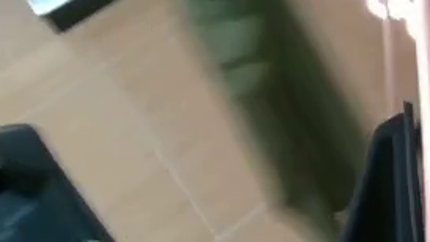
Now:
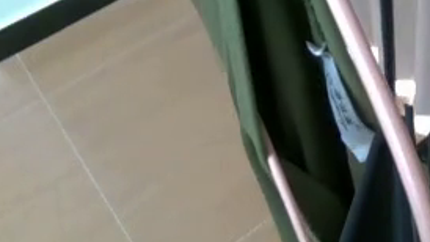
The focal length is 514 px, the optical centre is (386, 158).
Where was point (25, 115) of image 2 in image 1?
[89, 80]
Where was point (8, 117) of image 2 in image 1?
[74, 82]
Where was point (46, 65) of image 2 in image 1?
[104, 34]
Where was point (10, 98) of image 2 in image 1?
[74, 65]
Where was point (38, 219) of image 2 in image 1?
[105, 172]
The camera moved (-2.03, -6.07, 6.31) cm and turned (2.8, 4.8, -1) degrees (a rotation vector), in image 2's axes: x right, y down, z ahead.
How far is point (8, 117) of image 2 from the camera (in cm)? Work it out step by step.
In image 1: (74, 82)
Lens distortion: too large to triangulate
Depth by eye ≈ 149.2 cm
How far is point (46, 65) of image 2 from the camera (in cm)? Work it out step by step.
In image 1: (104, 34)
Lens distortion: too large to triangulate
Depth by eye ≈ 159.0 cm
